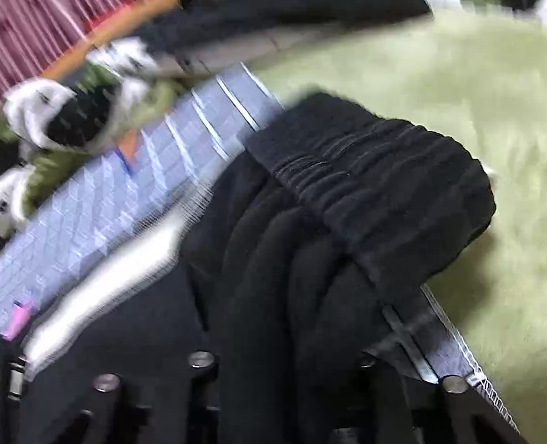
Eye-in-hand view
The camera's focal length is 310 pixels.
The distance from the camera to pixel [149, 3] is 71.2 cm.
Pixel [83, 182] is at a depth of 42.3 cm.
In this photo, of pixel [437, 229] and pixel [177, 98], the more distant one is pixel [177, 98].
From the look of it, pixel [283, 216] is 12.0 cm from the camera.
